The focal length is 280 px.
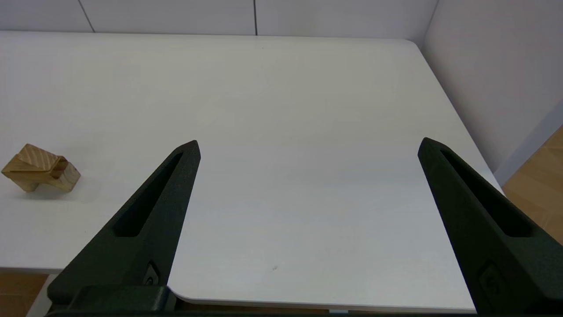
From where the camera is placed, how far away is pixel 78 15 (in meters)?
0.69

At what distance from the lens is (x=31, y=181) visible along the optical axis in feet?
1.20

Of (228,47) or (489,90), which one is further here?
(228,47)

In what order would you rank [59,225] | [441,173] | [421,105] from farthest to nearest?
[421,105] → [59,225] → [441,173]

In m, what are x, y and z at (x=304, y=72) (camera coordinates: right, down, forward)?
(0.048, -0.187, 0.604)

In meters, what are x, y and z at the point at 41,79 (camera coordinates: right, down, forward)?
(-0.495, -0.166, 0.580)

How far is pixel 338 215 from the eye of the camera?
14.41 inches

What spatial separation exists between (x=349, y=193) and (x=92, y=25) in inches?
29.64

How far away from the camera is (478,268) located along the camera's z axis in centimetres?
8.3

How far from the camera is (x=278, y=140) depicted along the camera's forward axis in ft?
1.51

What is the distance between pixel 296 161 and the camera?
43.0 cm

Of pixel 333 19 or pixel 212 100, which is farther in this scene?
pixel 333 19

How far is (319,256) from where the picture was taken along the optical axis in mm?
328

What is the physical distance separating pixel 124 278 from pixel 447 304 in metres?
0.33

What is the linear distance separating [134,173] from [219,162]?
0.403ft

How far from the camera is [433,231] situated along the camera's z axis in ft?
1.15

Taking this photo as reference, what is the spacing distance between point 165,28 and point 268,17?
258 mm
